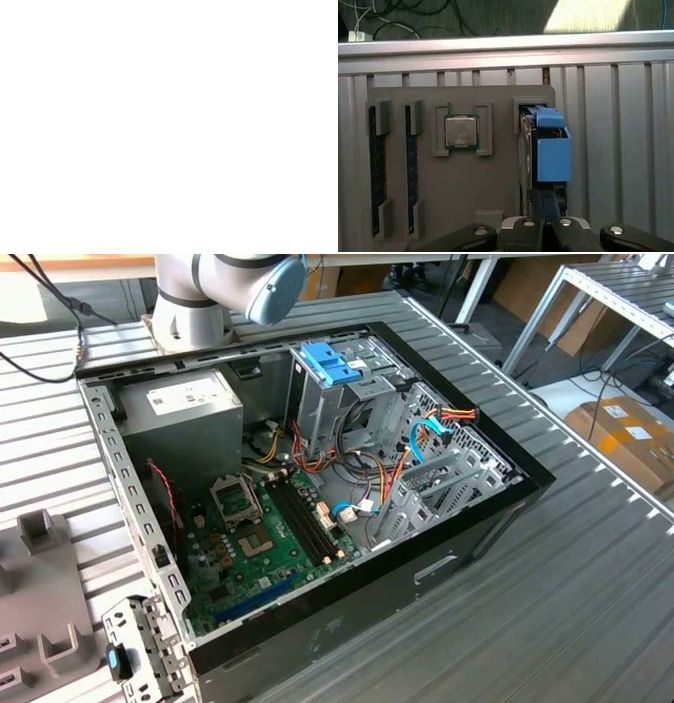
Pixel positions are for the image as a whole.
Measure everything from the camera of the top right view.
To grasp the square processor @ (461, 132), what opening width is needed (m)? 0.036 m.
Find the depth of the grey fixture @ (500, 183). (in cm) 32.7 cm.
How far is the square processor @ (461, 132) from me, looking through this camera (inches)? 12.3 in.
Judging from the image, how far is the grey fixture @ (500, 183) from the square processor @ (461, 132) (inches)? 2.9 in.
